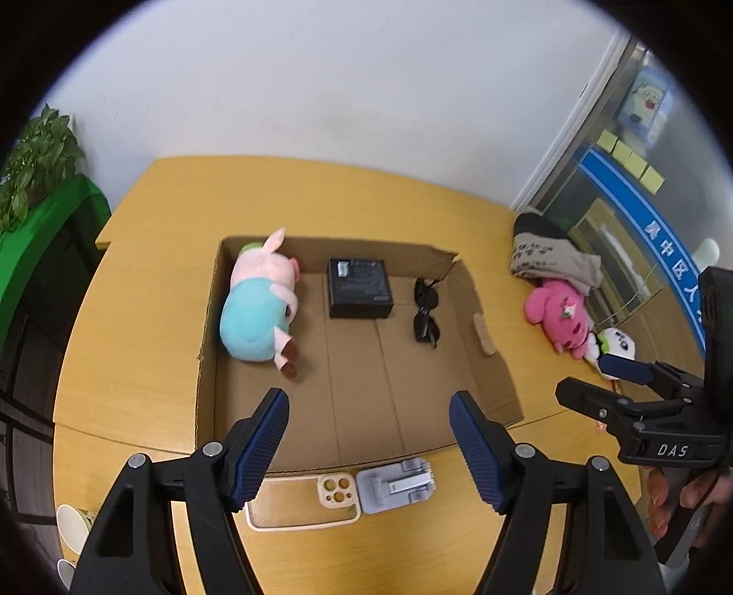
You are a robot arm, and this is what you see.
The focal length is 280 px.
Question: From the camera's point of view, which is nearer: the point at (353, 206) or the point at (532, 358)? Format: JSON
Answer: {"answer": "point at (532, 358)"}

Question: Give me the range from the camera to the point at (295, 550). (in centimetres) Format: JSON
Answer: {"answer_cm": 26.0}

Question: Is the point at (287, 137) or the point at (531, 382) the nearer one? Format: JSON
Answer: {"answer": "point at (531, 382)"}

Question: How far does the camera sit from the point at (478, 250), in centimetres? Format: JSON
Answer: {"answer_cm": 71.9}

Question: What is the distance between the camera and the point at (533, 280), in centimetres? Format: JSON
Answer: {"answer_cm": 73.2}

